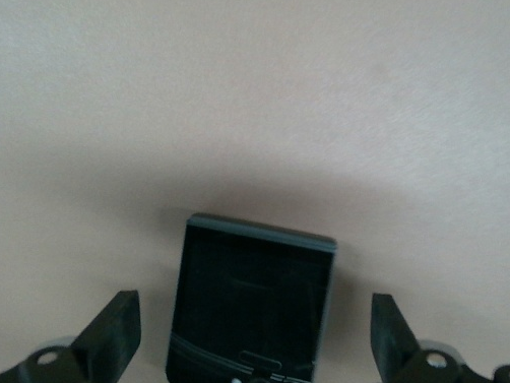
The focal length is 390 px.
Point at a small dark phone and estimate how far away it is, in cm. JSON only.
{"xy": [254, 279], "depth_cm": 17.8}
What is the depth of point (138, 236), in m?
0.21
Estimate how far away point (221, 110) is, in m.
0.20
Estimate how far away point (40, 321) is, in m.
0.21
